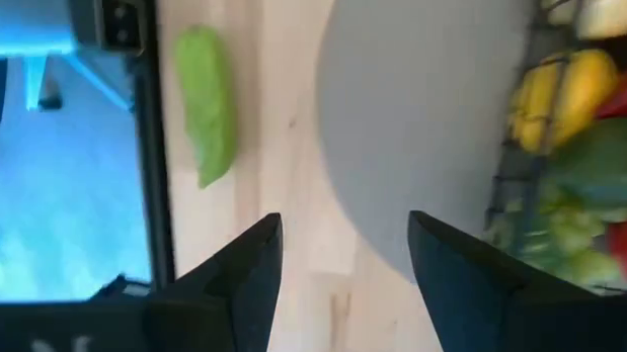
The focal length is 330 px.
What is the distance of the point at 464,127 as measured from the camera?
250 millimetres

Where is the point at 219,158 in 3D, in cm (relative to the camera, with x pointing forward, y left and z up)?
(25.8, 7.4, 1.4)

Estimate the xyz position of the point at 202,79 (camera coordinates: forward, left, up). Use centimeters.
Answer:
(24.4, 8.3, 7.2)

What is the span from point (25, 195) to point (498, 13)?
1630 mm

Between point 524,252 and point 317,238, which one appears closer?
point 524,252

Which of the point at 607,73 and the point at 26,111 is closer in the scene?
the point at 607,73

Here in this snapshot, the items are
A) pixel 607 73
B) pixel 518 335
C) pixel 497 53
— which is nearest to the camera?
pixel 518 335

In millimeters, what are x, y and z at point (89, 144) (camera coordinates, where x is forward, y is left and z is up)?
(1129, 782, 112)

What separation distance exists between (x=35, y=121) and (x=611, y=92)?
1504 mm

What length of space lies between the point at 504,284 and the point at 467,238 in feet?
0.073

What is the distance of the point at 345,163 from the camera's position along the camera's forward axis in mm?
275

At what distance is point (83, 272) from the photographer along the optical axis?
131.2cm

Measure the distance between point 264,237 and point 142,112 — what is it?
263 mm

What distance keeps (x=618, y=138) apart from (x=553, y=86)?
0.050 metres

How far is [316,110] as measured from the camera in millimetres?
269

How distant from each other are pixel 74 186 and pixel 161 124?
3.851 ft

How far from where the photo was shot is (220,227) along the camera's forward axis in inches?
12.49

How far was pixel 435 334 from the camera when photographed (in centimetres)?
30.9

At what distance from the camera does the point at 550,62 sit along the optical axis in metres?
0.219

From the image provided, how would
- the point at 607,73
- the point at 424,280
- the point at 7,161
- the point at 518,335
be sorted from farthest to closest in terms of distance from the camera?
the point at 7,161, the point at 607,73, the point at 424,280, the point at 518,335

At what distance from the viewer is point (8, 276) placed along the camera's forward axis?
1.398 meters

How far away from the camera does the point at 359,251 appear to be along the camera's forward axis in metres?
0.297

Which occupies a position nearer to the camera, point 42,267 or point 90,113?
point 90,113
